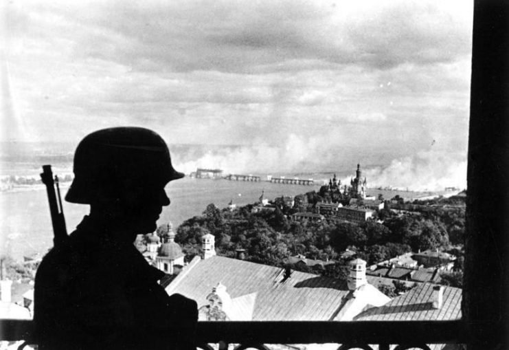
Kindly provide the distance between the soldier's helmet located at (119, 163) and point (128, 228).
0.16 m
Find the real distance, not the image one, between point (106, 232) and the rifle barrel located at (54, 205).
0.16 m
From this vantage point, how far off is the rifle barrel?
1.99 m
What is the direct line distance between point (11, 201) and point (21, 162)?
0.19 m
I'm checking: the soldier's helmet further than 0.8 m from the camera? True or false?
True
